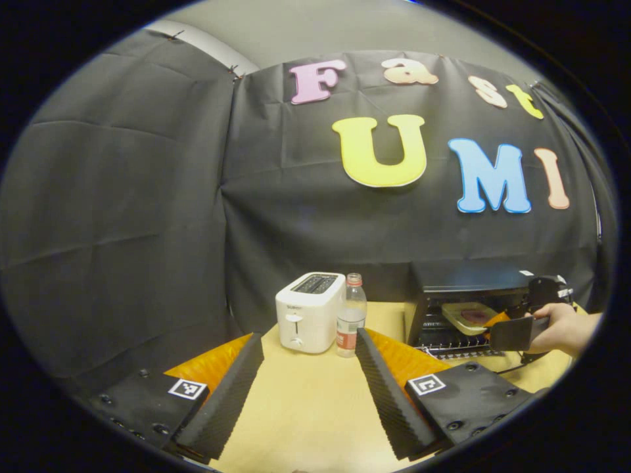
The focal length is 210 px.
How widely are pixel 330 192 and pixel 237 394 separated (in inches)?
28.96

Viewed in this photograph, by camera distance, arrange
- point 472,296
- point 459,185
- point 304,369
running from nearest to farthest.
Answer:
point 472,296 < point 304,369 < point 459,185

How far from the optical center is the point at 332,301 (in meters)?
0.45

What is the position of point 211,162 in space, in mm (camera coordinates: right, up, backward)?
(-427, 354, -748)

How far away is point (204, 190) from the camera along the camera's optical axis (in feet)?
2.36

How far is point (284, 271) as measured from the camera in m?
0.84

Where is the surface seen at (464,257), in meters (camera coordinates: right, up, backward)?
(0.544, -0.081, -0.623)

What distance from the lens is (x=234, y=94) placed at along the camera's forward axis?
0.83m

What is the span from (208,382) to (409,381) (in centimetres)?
9.4

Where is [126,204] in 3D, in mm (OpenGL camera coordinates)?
(-579, 118, -446)

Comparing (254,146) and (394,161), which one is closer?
(394,161)

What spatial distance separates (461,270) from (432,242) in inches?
9.08

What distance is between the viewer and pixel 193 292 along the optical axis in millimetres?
646

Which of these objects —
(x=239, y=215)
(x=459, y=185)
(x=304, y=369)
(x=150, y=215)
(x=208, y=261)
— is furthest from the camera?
(x=239, y=215)

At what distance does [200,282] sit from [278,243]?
0.35 meters

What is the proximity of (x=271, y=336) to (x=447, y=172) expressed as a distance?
84.9cm

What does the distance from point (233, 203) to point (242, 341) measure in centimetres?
78.7

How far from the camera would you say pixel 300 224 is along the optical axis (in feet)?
2.58

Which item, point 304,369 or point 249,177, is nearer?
point 304,369

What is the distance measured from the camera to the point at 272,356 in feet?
1.45

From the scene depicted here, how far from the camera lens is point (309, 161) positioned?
769 mm

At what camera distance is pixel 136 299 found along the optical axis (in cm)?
45.0

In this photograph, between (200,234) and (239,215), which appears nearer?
(200,234)
